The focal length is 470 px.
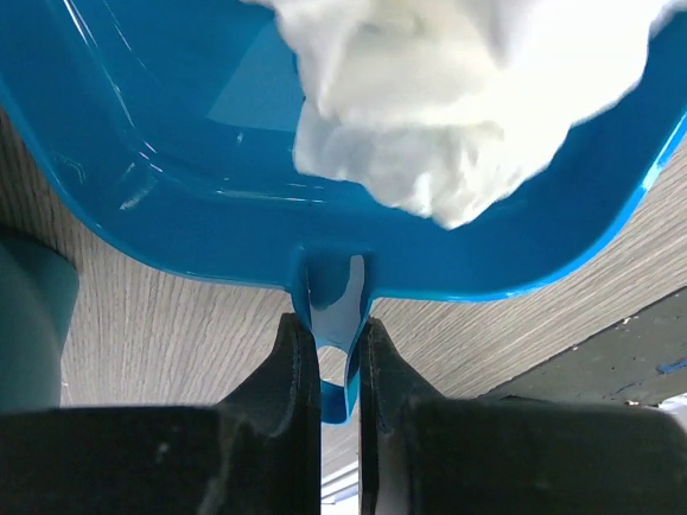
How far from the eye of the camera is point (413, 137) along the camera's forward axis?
0.081m

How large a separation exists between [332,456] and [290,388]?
1.076ft

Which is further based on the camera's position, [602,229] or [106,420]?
[602,229]

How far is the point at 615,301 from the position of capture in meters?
0.179

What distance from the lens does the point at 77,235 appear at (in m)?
0.140

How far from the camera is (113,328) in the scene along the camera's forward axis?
18.8cm

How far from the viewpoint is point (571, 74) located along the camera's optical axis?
0.070m

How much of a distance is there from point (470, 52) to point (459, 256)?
0.054 meters

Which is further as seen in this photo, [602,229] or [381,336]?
[381,336]

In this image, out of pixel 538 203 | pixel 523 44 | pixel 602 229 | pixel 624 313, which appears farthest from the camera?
pixel 624 313

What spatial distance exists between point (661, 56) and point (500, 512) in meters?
0.083

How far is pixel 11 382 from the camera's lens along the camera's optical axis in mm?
108

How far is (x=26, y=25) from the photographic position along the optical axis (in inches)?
3.24

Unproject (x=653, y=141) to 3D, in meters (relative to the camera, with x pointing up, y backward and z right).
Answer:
(0.020, -0.081, 0.055)

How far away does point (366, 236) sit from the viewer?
0.392 ft

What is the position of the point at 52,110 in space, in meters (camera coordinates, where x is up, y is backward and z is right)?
(0.028, -0.089, -0.055)

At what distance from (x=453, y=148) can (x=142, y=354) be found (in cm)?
18.0

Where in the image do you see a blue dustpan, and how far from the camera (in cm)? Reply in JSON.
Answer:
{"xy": [193, 160], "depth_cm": 11.7}
